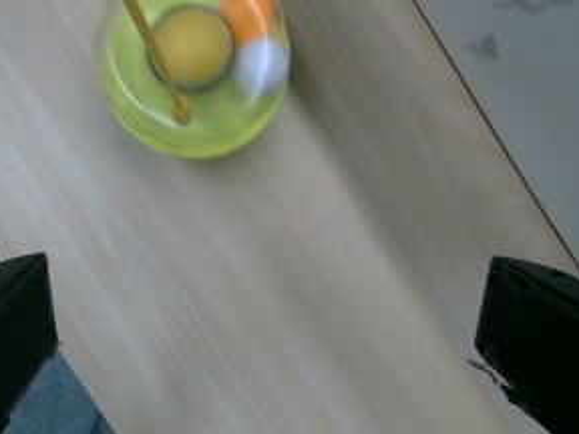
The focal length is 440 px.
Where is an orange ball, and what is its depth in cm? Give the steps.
Pixel: (244, 21)
Endpoints: (226, 22), (270, 22)
Size in pixels = 270 - 226 = 44 px
Actual size ≈ 1.8 cm
Depth = focal length × actual size / size in pixels = 440 × 1.8 / 44 = 18.0 cm
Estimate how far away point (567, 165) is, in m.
0.197
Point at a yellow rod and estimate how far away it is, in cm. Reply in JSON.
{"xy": [181, 113], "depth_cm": 18.2}
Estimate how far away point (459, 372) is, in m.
0.242
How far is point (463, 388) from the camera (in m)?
0.243
